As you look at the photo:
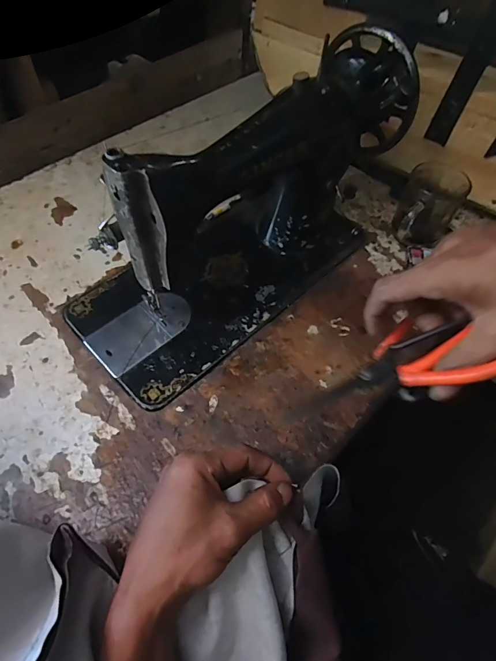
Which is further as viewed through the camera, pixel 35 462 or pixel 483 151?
pixel 483 151

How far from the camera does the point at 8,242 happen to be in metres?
0.49

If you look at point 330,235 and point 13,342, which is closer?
point 13,342

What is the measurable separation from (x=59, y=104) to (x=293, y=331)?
57.3 cm

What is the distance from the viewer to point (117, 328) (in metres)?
0.43

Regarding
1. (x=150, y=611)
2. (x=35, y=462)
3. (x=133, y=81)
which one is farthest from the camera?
(x=133, y=81)

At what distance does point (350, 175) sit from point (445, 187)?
0.14m

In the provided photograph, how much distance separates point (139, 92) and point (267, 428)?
69.3cm

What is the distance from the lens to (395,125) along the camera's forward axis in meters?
0.44

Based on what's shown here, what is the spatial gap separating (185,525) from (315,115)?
37.5cm

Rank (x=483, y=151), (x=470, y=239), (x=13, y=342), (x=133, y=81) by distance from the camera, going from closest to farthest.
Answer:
(x=470, y=239), (x=13, y=342), (x=483, y=151), (x=133, y=81)

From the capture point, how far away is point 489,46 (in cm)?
42.2

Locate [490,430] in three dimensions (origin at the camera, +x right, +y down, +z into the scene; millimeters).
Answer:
(721, 298, 1135)

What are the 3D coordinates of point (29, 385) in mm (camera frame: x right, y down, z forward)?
(-223, 56, 390)

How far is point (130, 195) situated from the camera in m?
0.29

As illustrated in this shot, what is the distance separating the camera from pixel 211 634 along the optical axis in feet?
0.86

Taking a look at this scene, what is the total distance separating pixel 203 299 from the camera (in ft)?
1.49

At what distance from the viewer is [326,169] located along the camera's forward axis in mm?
415

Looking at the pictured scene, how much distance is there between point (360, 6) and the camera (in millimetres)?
466

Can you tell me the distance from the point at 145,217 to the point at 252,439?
223 mm

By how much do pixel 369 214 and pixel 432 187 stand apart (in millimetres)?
85

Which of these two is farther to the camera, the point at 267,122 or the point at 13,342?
the point at 13,342

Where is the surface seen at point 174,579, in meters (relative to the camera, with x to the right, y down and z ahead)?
(-0.045, 0.151, 0.231)
